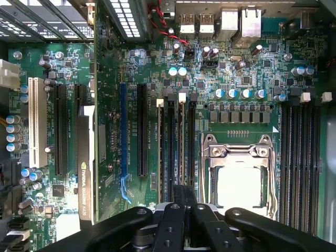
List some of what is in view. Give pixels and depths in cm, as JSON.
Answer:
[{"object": "CPU socket", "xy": [236, 179], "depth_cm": 20.3}, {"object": "graphics card", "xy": [86, 163], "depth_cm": 13.9}]

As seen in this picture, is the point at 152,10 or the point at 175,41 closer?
the point at 152,10

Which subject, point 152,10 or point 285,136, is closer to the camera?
point 152,10

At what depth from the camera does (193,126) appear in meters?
0.205

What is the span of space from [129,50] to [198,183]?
0.150 metres

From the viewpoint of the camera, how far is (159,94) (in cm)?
20.7

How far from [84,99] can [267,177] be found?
0.651ft

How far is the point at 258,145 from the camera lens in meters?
0.206

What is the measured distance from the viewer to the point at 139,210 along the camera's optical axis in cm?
10.5

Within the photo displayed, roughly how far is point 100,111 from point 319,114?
0.207 metres

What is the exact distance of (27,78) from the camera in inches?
8.12

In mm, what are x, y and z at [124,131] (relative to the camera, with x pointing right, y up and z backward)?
(-43, -4, -206)

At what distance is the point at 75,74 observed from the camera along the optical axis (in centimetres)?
20.7

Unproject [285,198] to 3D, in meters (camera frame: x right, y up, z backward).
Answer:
(0.119, -0.072, -0.208)

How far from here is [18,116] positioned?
0.678ft

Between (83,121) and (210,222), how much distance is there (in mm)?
100

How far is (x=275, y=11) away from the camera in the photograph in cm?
18.1
